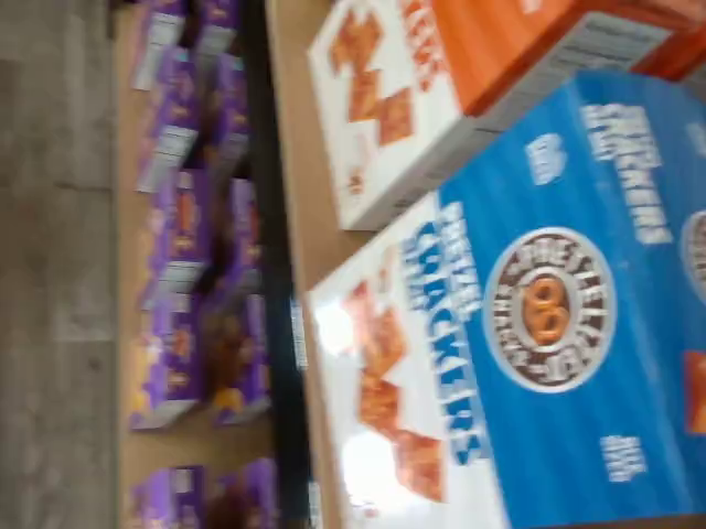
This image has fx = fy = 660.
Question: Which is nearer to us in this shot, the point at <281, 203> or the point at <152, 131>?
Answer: the point at <281, 203>

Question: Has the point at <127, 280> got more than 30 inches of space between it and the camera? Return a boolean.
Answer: true

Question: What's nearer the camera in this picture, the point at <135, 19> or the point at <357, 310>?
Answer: the point at <357, 310>

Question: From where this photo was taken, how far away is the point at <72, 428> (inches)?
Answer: 38.7 inches

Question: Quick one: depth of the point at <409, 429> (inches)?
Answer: 11.8 inches

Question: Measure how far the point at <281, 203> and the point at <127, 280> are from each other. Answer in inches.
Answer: 26.4 inches

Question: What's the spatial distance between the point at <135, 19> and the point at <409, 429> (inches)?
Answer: 48.0 inches

